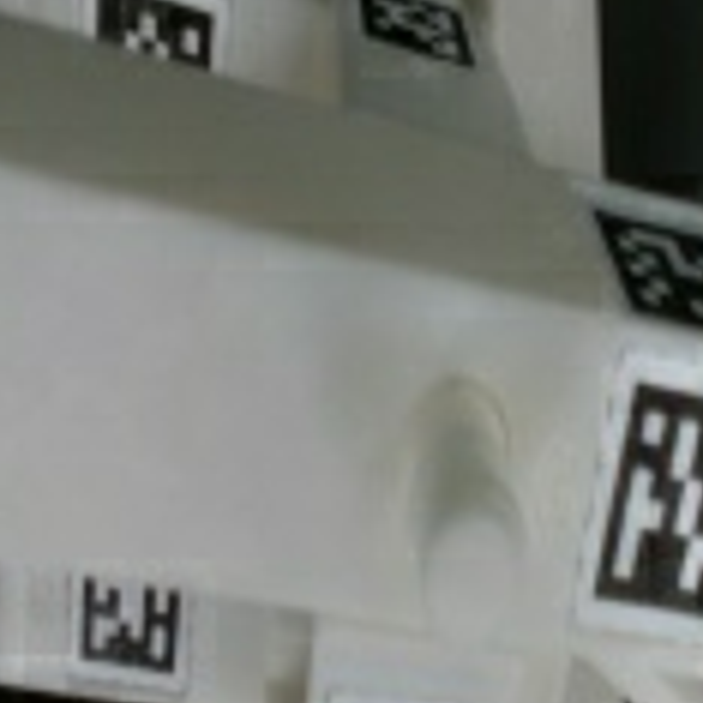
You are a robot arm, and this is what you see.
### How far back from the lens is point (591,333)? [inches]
4.7 in

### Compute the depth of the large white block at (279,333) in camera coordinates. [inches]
4.6 in

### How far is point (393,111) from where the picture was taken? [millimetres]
148 mm

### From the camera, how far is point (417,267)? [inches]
4.6 in

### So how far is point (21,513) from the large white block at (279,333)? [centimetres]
3.4 cm

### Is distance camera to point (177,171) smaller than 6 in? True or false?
true

